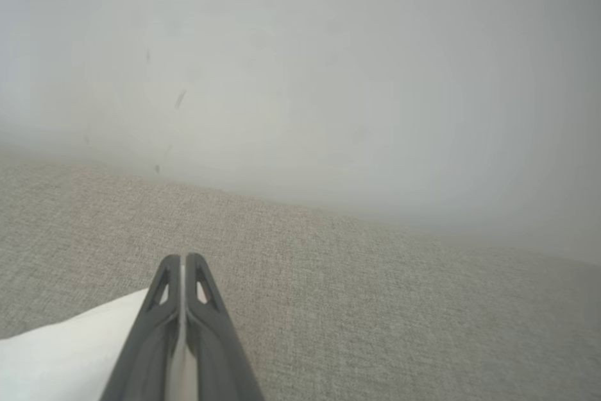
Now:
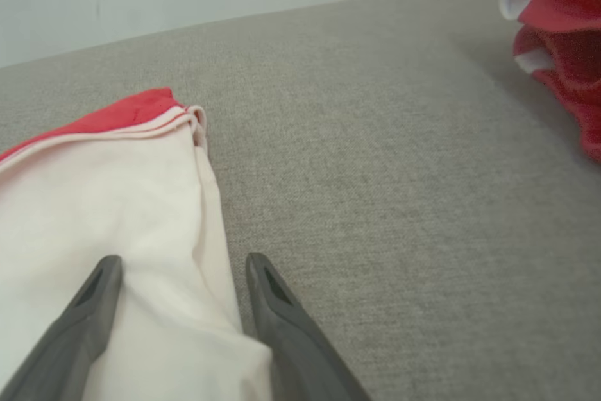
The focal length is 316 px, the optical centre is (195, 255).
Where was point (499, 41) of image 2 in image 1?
out of view
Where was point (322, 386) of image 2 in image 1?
on the gripper
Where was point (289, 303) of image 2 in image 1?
on the gripper
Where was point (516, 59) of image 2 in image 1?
out of view
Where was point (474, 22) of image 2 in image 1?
out of view
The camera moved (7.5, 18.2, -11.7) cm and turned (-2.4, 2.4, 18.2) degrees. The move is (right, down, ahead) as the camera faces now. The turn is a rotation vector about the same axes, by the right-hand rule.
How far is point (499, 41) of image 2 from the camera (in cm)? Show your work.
In image 1: out of view, so can't triangulate
Depth by eye ≈ 18.2 cm
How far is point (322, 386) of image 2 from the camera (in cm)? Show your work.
In image 1: it moves with the camera, so can't triangulate
Depth by eye ≈ 6.4 cm
